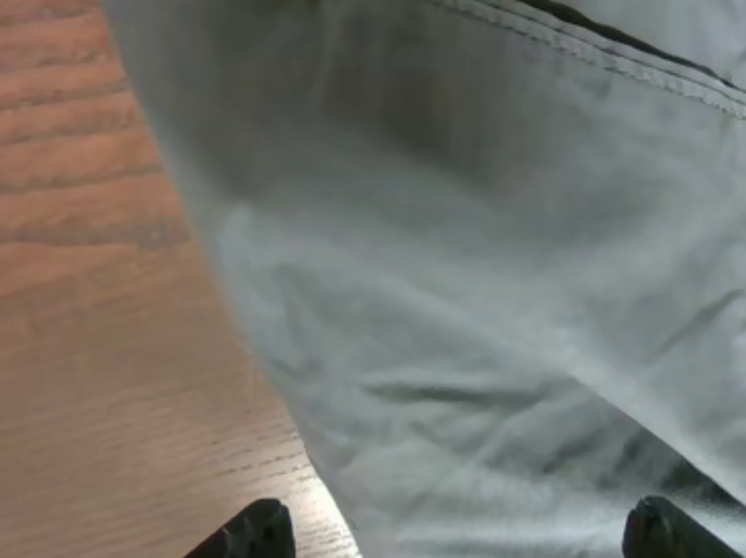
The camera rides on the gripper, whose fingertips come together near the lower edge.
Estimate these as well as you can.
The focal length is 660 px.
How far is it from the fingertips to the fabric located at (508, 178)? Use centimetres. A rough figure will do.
11cm
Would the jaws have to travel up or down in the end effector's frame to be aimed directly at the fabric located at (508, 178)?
up
